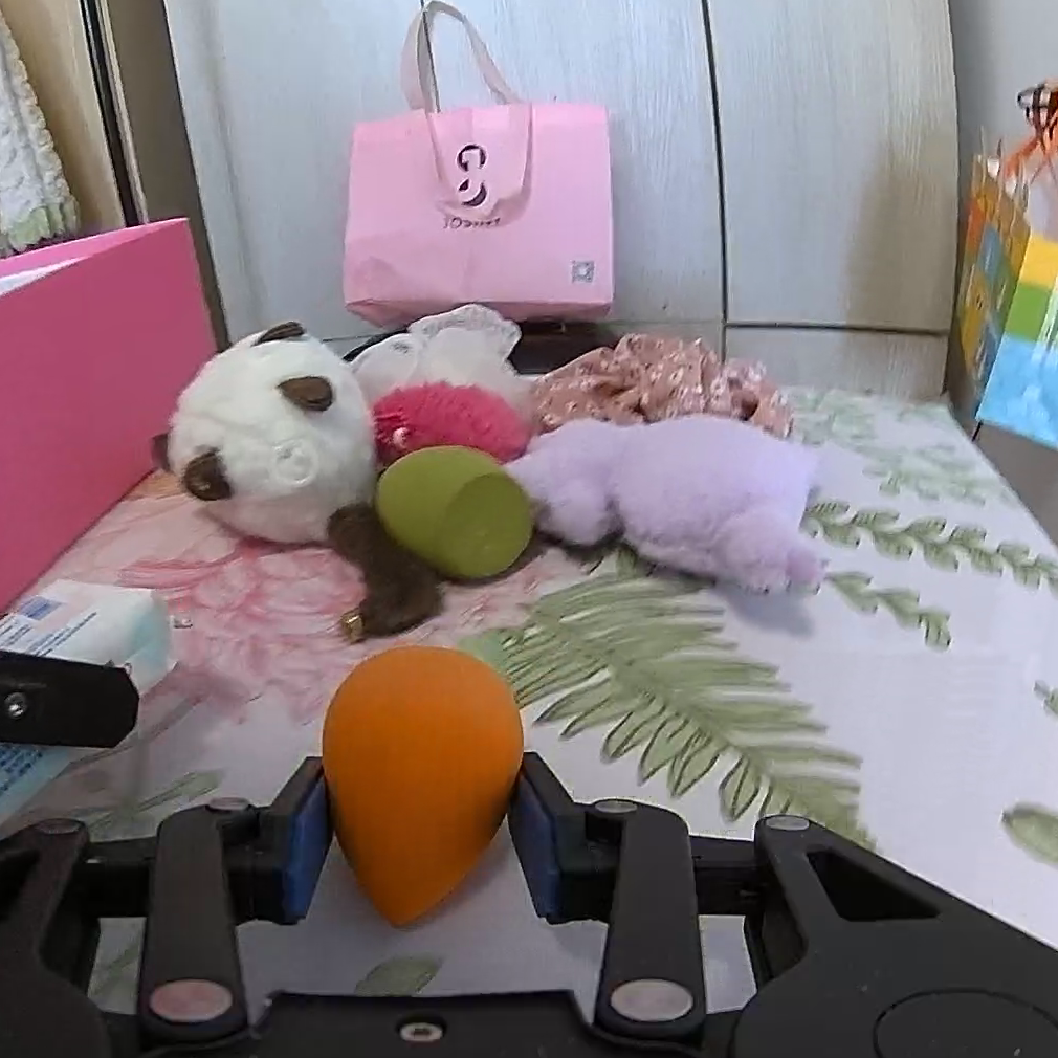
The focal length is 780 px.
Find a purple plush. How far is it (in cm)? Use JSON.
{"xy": [680, 498], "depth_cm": 21.5}
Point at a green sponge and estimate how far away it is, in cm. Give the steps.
Position in the image: (455, 513)
Edges: (399, 459), (514, 562)
Size in the image = √((514 − 399)² + (562 − 459)²) = 154 px
True size ≈ 5.0 cm
Distance = focal length × true size / size in the image = 780 × 5.0 / 154 = 25.3 cm
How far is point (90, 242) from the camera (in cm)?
37.9
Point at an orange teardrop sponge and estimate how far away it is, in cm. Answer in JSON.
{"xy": [420, 770], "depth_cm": 12.3}
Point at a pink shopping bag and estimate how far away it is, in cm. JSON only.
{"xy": [481, 215], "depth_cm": 80.9}
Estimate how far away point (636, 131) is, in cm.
81.7
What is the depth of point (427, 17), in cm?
77.3
